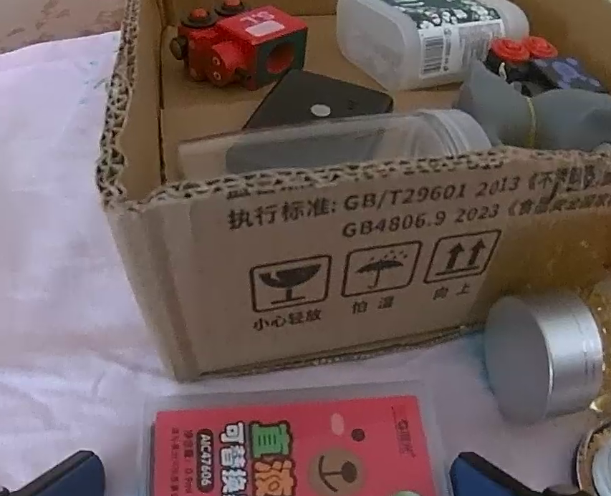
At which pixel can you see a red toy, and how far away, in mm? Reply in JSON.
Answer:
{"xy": [241, 45], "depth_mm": 236}

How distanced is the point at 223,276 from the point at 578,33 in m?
0.28

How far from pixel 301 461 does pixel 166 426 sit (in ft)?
0.13

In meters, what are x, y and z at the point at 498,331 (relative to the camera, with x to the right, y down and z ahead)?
(0.060, 0.024, 0.155)

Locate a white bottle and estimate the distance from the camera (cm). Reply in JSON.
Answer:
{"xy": [427, 29], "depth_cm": 22.8}

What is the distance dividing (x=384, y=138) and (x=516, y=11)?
163 mm

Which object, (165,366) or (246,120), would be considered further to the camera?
(246,120)

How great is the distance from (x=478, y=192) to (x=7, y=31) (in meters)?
0.40

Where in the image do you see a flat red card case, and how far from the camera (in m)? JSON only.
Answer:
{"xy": [296, 479], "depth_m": 0.132}

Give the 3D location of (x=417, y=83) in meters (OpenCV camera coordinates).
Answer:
(0.054, -0.081, 0.247)

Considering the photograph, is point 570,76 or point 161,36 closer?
point 570,76

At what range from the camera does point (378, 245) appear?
130 mm

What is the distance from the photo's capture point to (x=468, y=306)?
0.532 feet

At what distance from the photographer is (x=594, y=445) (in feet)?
0.48

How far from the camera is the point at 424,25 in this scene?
22.8 cm

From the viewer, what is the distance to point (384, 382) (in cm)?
16.2

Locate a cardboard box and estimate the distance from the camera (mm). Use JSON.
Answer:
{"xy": [427, 250], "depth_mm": 137}

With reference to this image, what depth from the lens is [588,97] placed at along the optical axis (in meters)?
0.17

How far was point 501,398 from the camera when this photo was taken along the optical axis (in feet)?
0.51

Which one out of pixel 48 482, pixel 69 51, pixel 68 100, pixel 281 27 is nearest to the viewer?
pixel 48 482

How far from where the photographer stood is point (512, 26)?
0.24 metres
